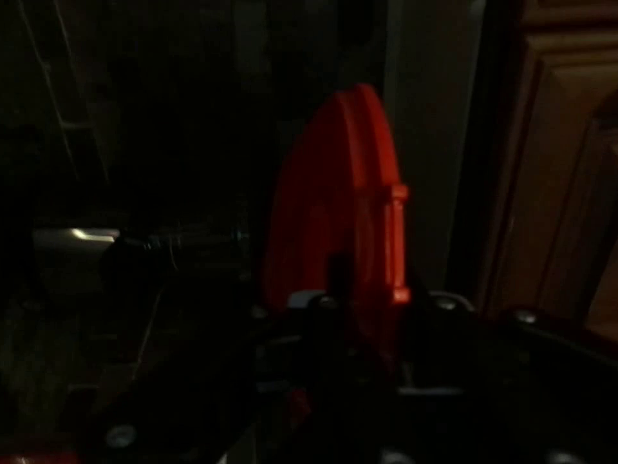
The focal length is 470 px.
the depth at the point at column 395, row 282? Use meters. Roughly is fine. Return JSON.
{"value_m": 0.14}
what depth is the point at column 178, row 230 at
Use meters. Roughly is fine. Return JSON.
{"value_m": 0.63}
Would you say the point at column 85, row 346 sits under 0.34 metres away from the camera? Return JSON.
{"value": false}
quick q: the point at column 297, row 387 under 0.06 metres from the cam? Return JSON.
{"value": false}
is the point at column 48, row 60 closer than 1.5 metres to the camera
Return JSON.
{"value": true}
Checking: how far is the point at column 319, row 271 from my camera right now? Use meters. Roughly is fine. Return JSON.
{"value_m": 0.21}
